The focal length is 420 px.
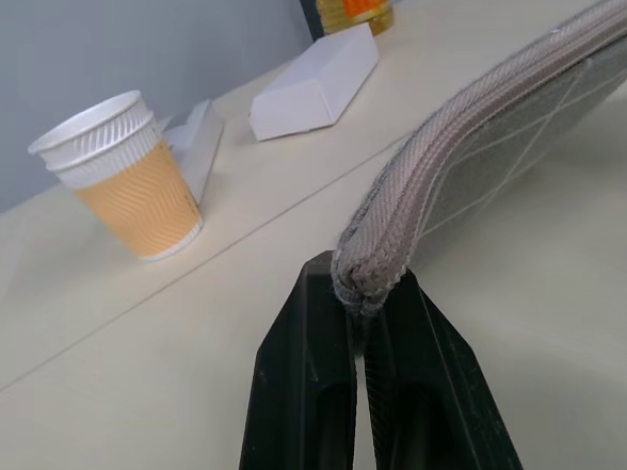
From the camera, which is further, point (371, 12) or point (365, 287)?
point (371, 12)

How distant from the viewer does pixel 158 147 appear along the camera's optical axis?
0.918 ft

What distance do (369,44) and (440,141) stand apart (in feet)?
1.387

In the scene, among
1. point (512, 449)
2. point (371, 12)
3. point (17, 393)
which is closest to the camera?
point (512, 449)

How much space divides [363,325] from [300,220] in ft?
0.665

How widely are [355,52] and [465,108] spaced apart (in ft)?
1.250

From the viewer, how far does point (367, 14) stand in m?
0.550

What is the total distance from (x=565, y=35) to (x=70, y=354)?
0.271 m

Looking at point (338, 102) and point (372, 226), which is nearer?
point (372, 226)

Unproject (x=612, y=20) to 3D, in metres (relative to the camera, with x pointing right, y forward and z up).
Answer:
(0.060, 0.085, 0.043)

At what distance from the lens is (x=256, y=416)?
6.0cm

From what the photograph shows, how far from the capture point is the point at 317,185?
0.298m

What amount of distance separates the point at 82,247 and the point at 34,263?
5.4cm

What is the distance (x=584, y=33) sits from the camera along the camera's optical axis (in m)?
0.083

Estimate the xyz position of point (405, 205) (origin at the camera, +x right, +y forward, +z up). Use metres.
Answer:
(0.015, 0.071, 0.005)

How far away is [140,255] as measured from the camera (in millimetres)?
307

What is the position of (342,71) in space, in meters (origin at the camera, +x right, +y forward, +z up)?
(0.028, 0.396, 0.154)

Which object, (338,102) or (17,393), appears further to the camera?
(338,102)

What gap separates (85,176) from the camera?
0.259m

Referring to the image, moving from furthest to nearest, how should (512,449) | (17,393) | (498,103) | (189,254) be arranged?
(189,254) → (17,393) → (498,103) → (512,449)

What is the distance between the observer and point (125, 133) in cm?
25.9

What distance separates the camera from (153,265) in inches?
11.63
